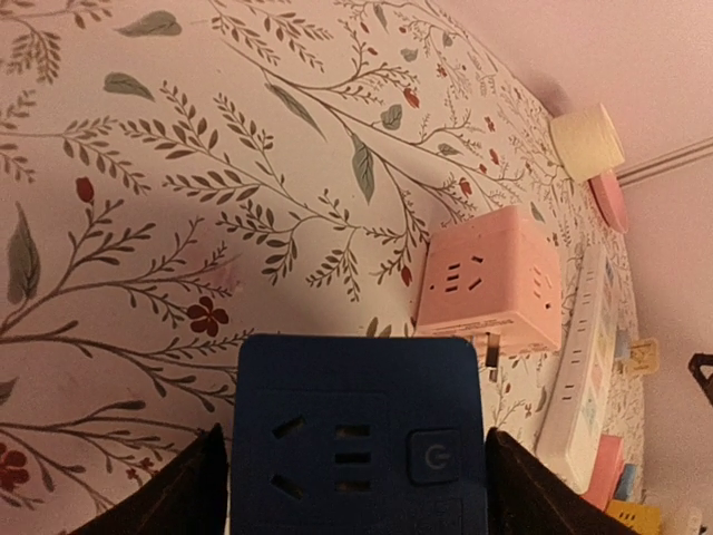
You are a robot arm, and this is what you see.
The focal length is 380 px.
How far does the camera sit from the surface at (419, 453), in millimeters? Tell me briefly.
The surface at (419, 453) is at a depth of 76 mm.
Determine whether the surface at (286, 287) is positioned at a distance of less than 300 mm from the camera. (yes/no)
Yes
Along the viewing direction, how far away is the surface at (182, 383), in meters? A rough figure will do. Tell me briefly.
The surface at (182, 383) has a depth from the camera of 0.12 m.
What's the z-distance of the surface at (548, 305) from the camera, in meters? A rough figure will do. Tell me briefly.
Seen from the camera, the surface at (548, 305) lies at a depth of 0.18 m.
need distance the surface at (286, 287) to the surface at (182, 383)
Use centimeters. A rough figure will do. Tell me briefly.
The distance of the surface at (286, 287) from the surface at (182, 383) is about 6 cm.
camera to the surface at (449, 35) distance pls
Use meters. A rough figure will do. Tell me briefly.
The estimated depth of the surface at (449, 35) from the camera is 0.33 m.
